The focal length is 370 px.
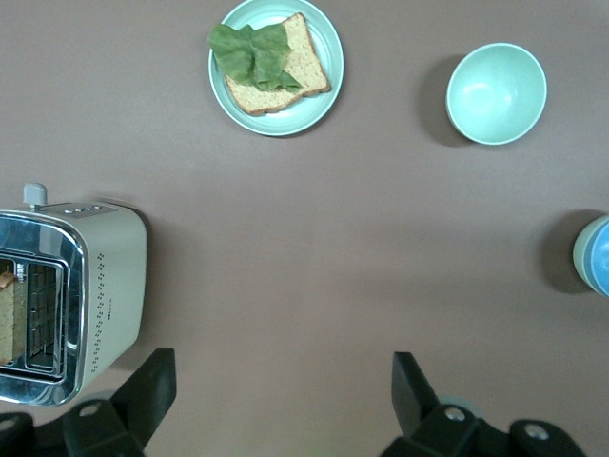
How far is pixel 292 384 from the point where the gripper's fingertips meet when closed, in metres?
0.522

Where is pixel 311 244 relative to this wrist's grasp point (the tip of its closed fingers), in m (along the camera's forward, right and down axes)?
(0.439, 0.017, -0.043)

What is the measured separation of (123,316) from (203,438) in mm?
292

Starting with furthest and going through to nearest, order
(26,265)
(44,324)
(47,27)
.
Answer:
(47,27) → (44,324) → (26,265)

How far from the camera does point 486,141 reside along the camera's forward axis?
1.729 ft

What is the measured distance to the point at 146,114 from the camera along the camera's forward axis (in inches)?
22.91

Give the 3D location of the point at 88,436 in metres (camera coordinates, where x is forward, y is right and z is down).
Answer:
(0.092, -0.055, 0.051)

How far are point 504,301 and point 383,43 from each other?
45.5 cm

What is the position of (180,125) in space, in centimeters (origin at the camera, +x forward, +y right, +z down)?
(58.3, -20.2, -17.0)

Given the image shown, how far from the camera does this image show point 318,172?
586 mm

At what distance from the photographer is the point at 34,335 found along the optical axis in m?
0.477

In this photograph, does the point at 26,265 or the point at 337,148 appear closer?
the point at 26,265

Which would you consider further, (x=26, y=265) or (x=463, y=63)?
(x=463, y=63)

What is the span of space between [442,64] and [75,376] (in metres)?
0.669

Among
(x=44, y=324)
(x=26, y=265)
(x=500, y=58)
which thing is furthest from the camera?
(x=500, y=58)

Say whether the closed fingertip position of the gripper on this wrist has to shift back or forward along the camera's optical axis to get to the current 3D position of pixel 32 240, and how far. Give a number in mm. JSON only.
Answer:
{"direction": "forward", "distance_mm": 269}

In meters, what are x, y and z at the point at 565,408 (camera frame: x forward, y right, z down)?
(0.628, 0.443, 0.303)

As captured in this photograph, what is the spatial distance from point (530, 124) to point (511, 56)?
0.318 feet

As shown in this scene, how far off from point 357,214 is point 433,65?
25.3 centimetres

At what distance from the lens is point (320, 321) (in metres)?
0.624

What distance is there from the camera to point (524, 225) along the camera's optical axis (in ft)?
1.919

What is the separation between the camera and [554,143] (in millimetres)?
564

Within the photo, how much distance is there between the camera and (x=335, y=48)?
1.767 feet

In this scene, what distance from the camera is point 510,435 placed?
0.097m

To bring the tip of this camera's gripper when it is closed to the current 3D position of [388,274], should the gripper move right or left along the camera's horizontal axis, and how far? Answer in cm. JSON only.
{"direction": "right", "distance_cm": 14.4}

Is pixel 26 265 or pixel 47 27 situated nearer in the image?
pixel 26 265

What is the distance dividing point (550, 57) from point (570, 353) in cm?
47.6
